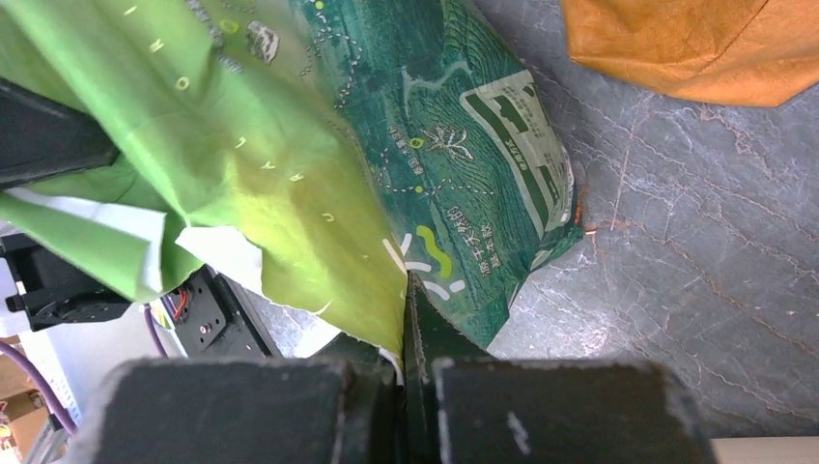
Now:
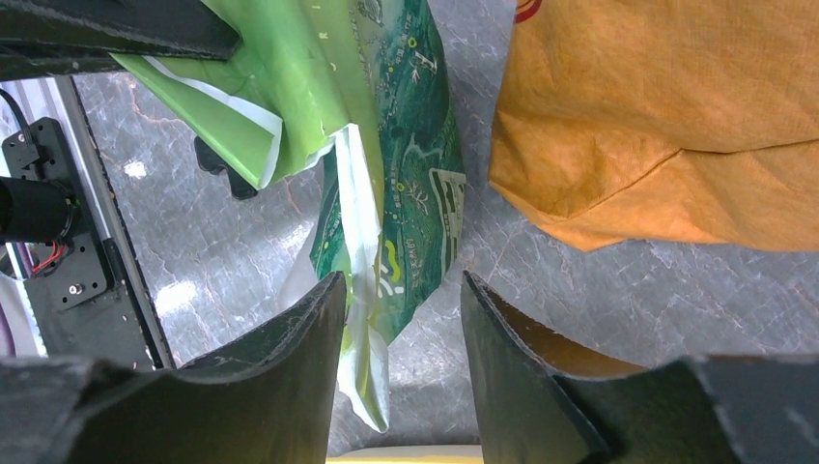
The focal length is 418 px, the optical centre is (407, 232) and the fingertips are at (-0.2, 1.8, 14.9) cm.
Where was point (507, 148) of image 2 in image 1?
[585, 1]
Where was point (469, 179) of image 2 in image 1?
[546, 71]
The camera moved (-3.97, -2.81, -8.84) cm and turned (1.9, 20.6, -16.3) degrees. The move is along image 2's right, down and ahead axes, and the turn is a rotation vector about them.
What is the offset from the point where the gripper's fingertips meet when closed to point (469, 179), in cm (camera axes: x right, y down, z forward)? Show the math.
Match in image 1: (546, 71)
Lens distortion: small
With the camera's turn undone = (546, 71) rotated by (-1.9, -20.6, 16.3) degrees = (426, 118)
Shift in y = 118 − 179 = -61 px
Pixels from centre = 118 − 232 = -114 px
Depth = (focal length × move down − pixels from centre × move ahead) / shift = (418 × (-2.81) − (-114) × (-8.84)) / (-61) = (-1174.58 − 1007.76) / (-61) = -2182.34 / (-61) = 35.8 cm
Right of the camera = (x − centre x) × depth / focal length = (469 − 407) × 35.8 / 418 = 5.3 cm
Down from the camera = (y − centre y) × depth / focal length = (179 − 232) × 35.8 / 418 = -4.5 cm
Offset = (right, down, depth) − fingertips = (5.3, -4.5, 35.8) − (-0.2, 1.8, 14.9) = (5.5, -6.3, 20.9) cm
Between the fingers? no
